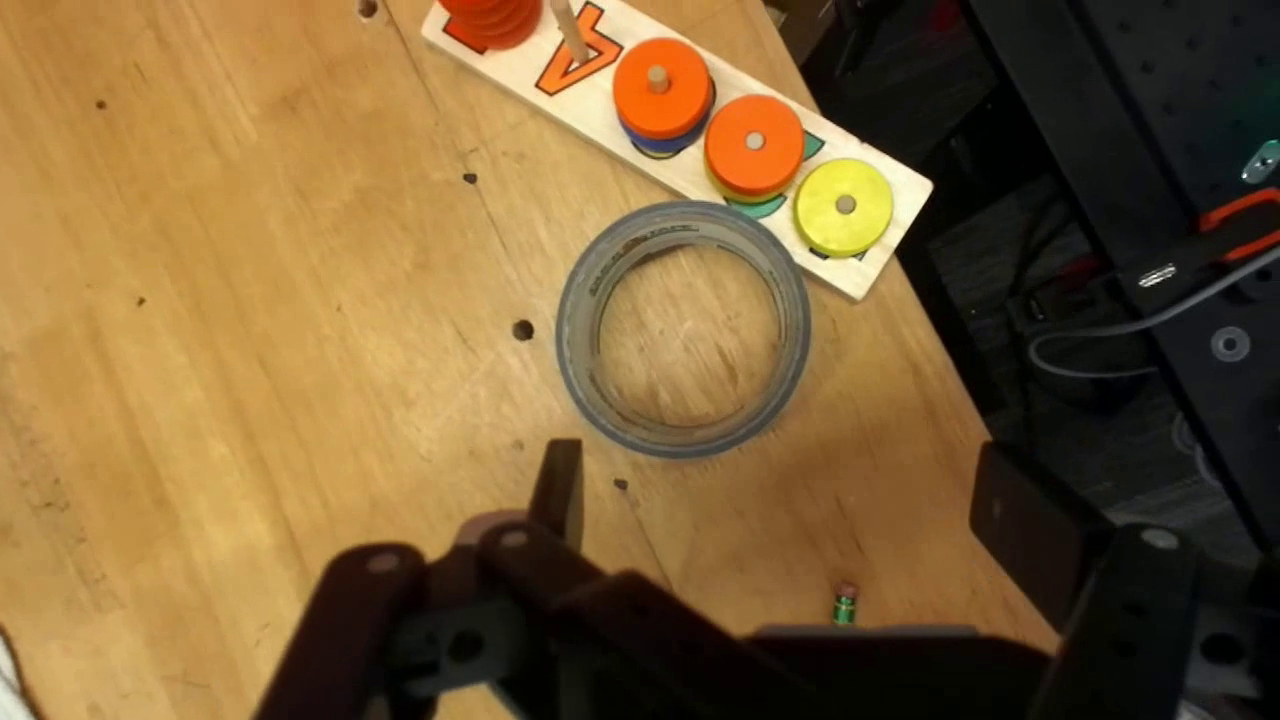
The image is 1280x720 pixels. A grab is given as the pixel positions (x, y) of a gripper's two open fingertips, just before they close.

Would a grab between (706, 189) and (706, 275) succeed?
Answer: Yes

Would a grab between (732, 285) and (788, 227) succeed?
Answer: Yes

